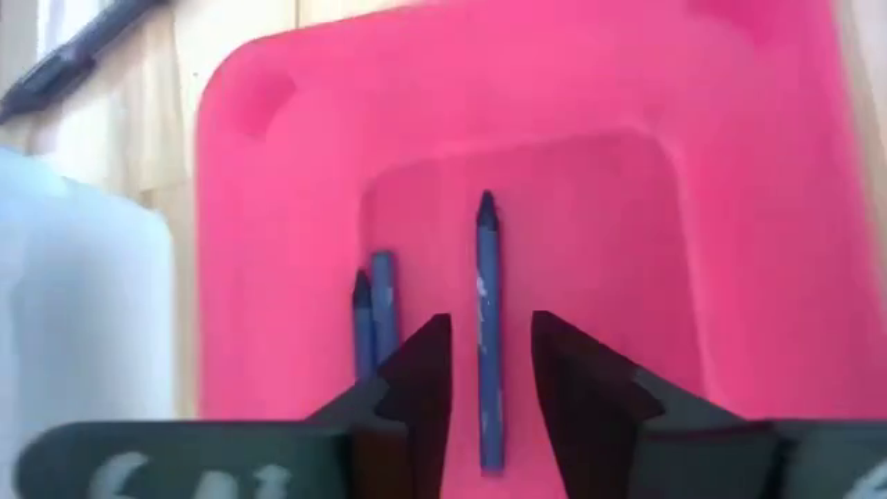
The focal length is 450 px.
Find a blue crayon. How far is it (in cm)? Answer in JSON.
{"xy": [488, 221], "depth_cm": 14.3}
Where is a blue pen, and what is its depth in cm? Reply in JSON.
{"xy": [362, 298], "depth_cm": 15.0}
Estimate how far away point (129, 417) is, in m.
0.153
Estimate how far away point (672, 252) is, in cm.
13.6
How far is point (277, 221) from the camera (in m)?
0.118
